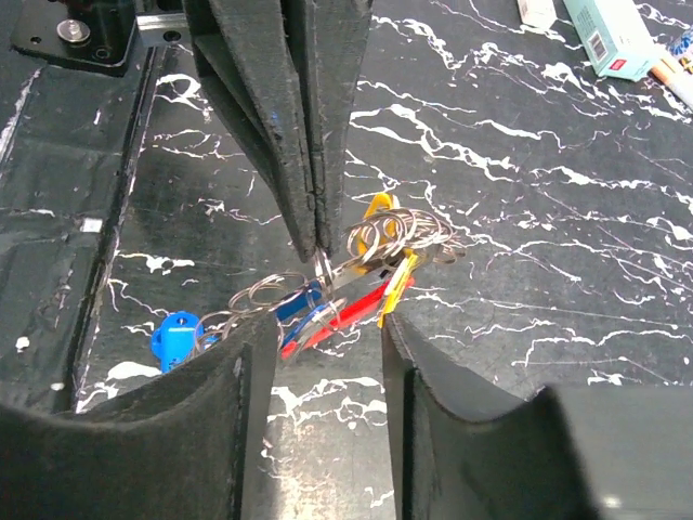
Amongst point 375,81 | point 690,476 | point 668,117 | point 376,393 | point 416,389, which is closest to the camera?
point 690,476

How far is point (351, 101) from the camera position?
132mm

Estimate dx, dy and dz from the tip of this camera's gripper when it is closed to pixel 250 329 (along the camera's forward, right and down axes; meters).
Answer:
(-0.028, -0.018, -0.001)

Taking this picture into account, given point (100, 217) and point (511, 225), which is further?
point (511, 225)

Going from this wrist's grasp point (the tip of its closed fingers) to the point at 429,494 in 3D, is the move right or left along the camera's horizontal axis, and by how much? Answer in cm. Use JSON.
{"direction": "right", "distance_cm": 1.8}

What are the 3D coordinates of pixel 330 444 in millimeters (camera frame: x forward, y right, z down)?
(261, -9, 103)

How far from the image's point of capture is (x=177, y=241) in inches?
11.24

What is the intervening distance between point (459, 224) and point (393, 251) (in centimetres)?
18.3

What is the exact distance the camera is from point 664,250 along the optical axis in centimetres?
39.6

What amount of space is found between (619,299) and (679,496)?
1.256 feet

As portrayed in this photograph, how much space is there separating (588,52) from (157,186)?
44.3 centimetres

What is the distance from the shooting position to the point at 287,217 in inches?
6.04

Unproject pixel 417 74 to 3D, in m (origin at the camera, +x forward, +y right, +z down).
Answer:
(0.401, 0.061, -0.159)

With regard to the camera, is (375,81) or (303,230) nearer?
(303,230)

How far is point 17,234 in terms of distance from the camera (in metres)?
0.263

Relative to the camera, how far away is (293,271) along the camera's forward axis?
0.297 meters

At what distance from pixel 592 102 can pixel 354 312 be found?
0.397m

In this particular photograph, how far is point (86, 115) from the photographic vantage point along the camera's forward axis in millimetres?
305

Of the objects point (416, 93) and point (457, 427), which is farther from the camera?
point (416, 93)

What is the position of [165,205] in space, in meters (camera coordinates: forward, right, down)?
(0.293, -0.113, -0.034)

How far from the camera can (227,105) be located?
16.8 cm

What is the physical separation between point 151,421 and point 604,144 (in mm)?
474

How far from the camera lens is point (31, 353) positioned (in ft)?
0.795

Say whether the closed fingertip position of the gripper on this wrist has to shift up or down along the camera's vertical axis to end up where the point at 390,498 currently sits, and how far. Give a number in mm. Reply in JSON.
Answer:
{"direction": "down", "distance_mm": 113}

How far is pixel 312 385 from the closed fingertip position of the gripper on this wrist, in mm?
134

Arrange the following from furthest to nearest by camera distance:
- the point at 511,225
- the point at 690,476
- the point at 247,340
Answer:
1. the point at 511,225
2. the point at 247,340
3. the point at 690,476

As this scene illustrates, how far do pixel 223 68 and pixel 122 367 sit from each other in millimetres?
174
